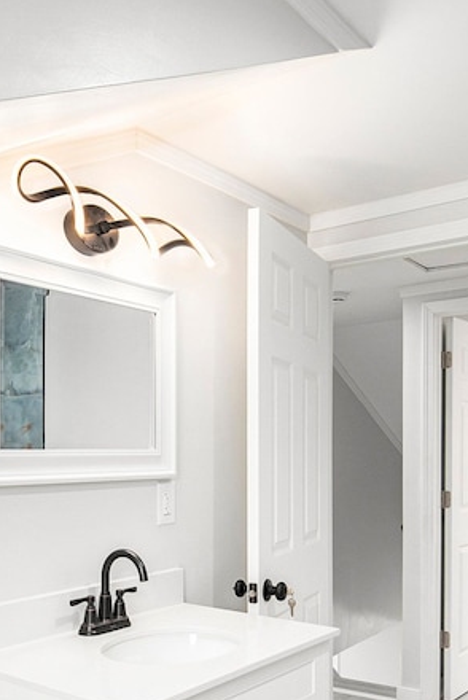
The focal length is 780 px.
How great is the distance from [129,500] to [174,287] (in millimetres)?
638

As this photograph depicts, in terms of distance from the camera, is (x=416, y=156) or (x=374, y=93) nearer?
(x=374, y=93)

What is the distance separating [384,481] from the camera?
4.93 metres

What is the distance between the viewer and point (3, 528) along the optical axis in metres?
1.68

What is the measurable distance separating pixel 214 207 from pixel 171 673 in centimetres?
152

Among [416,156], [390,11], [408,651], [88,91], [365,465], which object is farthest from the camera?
[365,465]

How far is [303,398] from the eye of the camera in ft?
8.34

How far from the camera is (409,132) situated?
7.56 feet

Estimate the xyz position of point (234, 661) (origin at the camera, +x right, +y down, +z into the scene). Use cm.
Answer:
(0, 65, 156)

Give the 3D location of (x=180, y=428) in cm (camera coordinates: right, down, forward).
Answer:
(-16, 24, 227)

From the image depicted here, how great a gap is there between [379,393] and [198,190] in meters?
2.63

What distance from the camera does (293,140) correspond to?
2320 mm

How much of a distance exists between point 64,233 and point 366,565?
3498 mm

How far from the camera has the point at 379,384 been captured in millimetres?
4737

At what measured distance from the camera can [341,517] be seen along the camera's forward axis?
15.7 ft

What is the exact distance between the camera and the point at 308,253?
265 cm

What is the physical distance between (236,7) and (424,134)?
100 centimetres

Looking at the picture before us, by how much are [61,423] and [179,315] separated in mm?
594

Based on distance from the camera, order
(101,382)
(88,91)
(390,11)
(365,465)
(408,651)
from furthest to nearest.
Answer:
(365,465), (408,651), (101,382), (390,11), (88,91)

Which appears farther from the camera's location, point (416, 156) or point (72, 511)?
point (416, 156)

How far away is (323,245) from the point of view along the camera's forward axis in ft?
9.95

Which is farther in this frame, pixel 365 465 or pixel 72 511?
pixel 365 465

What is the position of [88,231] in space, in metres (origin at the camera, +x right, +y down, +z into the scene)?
(-0.36, -0.29, 1.95)
